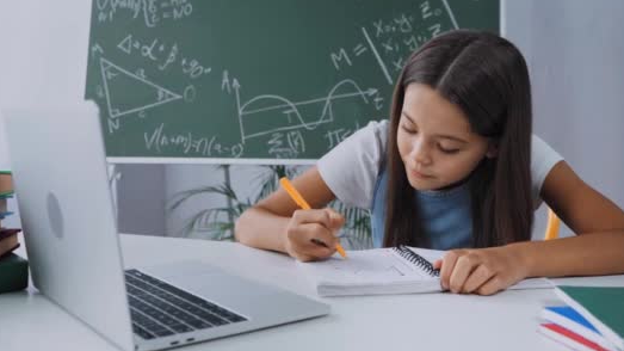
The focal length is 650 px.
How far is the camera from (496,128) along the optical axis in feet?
4.05

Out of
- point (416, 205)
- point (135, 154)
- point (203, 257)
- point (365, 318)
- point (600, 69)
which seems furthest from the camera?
point (135, 154)

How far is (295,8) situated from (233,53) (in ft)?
0.86

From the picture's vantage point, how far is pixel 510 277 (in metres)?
0.88

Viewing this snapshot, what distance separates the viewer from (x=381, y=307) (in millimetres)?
797

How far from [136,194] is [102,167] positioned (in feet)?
7.87

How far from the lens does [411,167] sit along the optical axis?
1.20 meters

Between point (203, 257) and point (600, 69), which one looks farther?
point (600, 69)

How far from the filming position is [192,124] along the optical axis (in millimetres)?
2276

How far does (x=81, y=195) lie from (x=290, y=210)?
0.80 m

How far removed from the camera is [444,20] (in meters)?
2.05

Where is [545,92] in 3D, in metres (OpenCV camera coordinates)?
(0.75, -0.26, 2.08)

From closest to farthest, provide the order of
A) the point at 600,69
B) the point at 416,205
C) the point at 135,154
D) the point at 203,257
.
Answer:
the point at 203,257
the point at 416,205
the point at 600,69
the point at 135,154

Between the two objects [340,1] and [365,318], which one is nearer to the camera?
[365,318]

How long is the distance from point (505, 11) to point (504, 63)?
0.87m

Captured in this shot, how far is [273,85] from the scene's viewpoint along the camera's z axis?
7.20 feet

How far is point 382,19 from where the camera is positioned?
6.85 feet

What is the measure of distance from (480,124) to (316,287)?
0.51m

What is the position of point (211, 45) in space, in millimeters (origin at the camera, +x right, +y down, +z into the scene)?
(-349, -450, 2269)

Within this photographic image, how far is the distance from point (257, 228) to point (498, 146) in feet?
1.61

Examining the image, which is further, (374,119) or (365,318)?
(374,119)

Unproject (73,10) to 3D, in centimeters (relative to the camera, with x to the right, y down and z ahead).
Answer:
(-96, -66, 262)

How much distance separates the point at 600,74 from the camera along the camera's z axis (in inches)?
78.6
